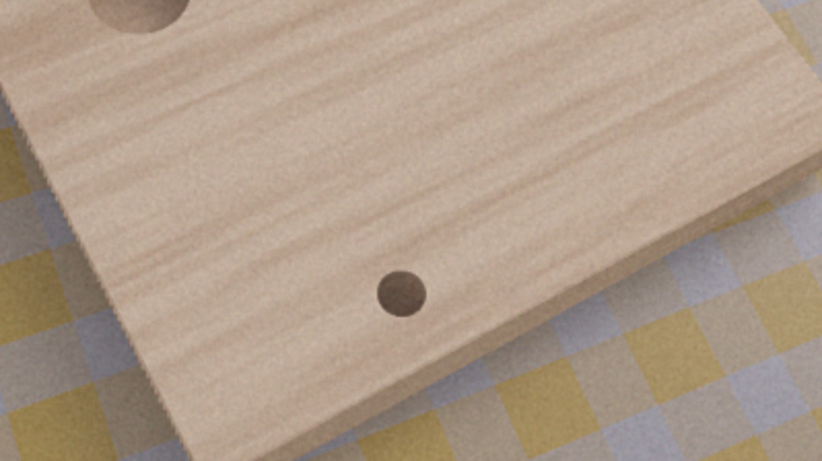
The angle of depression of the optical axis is 66 degrees.
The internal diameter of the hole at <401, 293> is 1.0 centimeters.
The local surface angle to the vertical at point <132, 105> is 90 degrees.
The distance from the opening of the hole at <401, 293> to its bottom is 1.2 centimeters.
